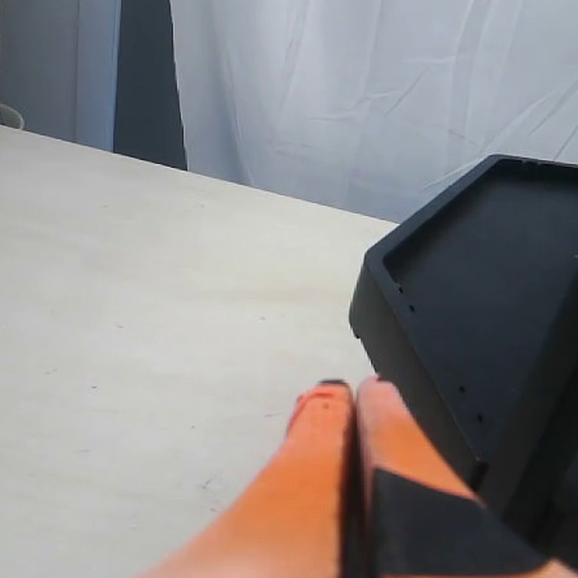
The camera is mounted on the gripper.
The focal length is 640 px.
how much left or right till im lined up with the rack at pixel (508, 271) It's 0.077 meters to the right.
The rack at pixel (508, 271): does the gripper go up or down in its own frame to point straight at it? Go down.
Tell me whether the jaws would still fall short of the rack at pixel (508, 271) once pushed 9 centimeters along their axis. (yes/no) yes
